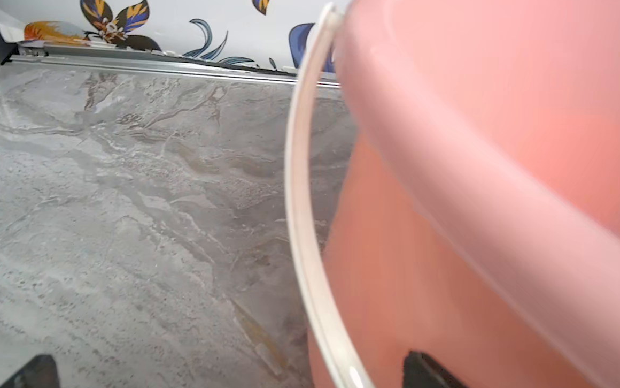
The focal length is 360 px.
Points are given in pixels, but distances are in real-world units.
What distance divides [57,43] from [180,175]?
27.2 cm

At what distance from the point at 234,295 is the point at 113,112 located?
0.221 meters

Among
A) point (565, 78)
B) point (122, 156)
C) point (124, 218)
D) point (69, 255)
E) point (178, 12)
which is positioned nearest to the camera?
point (565, 78)

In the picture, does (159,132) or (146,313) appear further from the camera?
(159,132)

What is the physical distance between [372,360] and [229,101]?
29.8cm

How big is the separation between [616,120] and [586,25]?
4.8 cm

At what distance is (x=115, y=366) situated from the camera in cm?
18.1

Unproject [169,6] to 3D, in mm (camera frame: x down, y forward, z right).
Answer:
(-213, 400, -170)

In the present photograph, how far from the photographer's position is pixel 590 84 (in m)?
0.191

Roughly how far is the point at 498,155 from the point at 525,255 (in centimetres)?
1.7

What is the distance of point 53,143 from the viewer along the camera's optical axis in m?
0.280

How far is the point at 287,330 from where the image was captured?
0.719 ft

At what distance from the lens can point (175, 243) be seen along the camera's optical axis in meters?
0.241

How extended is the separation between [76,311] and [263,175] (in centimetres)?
16.8

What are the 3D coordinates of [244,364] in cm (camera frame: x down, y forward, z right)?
(8.8, 20.1, -3.8)

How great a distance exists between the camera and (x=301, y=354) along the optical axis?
212 mm

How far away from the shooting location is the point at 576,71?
0.618 feet

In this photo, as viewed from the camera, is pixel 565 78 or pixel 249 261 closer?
pixel 565 78

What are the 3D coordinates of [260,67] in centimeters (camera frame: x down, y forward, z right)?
(-15.8, 46.7, -6.9)

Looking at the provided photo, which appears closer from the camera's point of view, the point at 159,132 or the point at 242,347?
the point at 242,347

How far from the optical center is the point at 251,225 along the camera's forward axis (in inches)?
10.44

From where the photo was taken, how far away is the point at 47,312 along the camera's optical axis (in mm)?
189

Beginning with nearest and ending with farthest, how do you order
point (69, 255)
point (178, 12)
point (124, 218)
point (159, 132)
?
point (69, 255)
point (124, 218)
point (159, 132)
point (178, 12)
